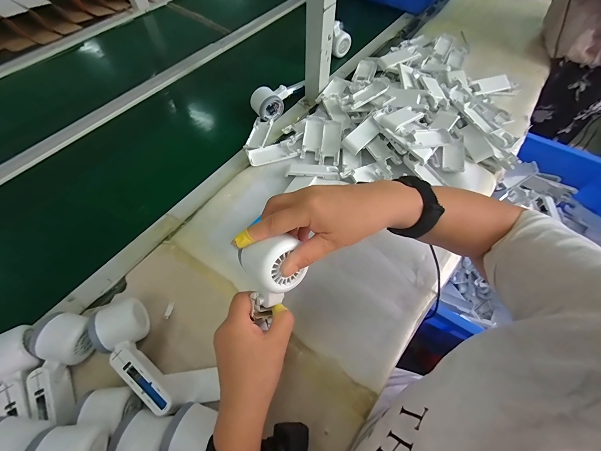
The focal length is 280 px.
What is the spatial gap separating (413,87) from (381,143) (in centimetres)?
16.8

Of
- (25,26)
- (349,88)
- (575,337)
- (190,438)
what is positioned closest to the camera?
(575,337)

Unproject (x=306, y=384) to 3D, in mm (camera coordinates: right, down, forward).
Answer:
(7, 214, 375)

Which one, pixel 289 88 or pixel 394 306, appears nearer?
pixel 394 306

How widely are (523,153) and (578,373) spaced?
641 mm

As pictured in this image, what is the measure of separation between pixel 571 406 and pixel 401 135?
0.439m

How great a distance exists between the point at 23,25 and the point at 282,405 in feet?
3.486

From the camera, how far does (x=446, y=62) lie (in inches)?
26.61

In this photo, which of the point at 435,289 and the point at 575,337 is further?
the point at 435,289

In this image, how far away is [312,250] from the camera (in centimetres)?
26.5

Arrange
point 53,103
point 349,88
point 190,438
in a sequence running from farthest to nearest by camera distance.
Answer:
1. point 53,103
2. point 349,88
3. point 190,438

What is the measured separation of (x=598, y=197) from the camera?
651 mm

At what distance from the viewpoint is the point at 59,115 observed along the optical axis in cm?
134.8

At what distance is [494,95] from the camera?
652 mm

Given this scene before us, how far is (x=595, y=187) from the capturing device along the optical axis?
2.115ft

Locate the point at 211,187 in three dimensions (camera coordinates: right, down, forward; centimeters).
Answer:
(-17.1, -7.3, 53.5)

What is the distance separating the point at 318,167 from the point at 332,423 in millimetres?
409

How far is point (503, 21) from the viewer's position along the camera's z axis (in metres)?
0.849

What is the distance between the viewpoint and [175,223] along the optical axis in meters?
0.490

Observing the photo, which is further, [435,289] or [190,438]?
[435,289]

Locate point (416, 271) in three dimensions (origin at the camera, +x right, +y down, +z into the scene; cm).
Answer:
(19.0, 7.6, 45.5)

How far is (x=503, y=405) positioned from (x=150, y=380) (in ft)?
1.190

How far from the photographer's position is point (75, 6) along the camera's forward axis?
766 millimetres
